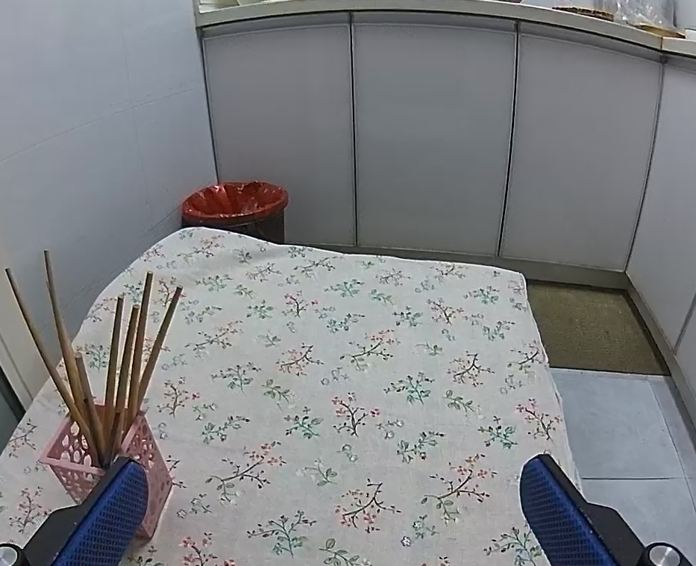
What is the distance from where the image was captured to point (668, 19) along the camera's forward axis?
3.406ft

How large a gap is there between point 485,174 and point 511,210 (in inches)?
4.89

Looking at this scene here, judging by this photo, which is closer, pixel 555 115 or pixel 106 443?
pixel 106 443

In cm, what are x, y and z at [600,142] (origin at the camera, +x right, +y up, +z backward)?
(64.2, 37.3, -101.5)

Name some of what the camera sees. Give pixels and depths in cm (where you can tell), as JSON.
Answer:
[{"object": "holder", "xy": [82, 458]}, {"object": "tablecloth", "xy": [337, 414], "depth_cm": 46.1}]

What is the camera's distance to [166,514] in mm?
352

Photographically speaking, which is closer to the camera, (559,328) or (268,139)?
(559,328)

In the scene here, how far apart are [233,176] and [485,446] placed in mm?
1055

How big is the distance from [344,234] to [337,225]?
0.034m

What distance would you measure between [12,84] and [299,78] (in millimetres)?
713

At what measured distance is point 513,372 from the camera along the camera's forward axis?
503 mm

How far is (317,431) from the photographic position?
0.444m

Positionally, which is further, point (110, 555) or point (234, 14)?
point (234, 14)

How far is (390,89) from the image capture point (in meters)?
1.063

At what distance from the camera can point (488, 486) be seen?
373 millimetres

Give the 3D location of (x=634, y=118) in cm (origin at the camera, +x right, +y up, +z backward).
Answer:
(72.7, 44.1, -95.9)

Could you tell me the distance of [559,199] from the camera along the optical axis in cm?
111.7

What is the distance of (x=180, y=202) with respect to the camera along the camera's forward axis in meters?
1.071
